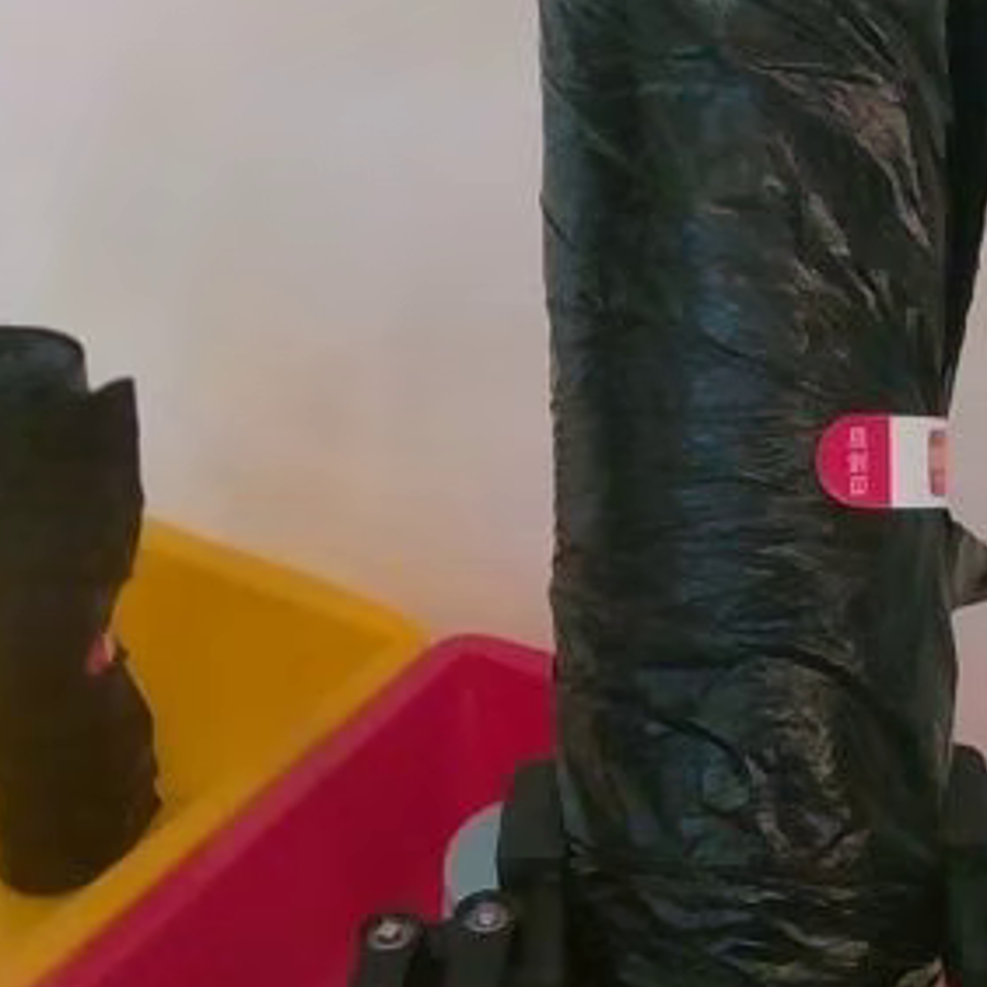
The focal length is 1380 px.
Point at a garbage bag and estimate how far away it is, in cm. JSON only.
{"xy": [771, 29], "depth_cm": 13.1}
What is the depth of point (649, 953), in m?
0.15
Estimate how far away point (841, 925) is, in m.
0.14
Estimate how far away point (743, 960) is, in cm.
14.4
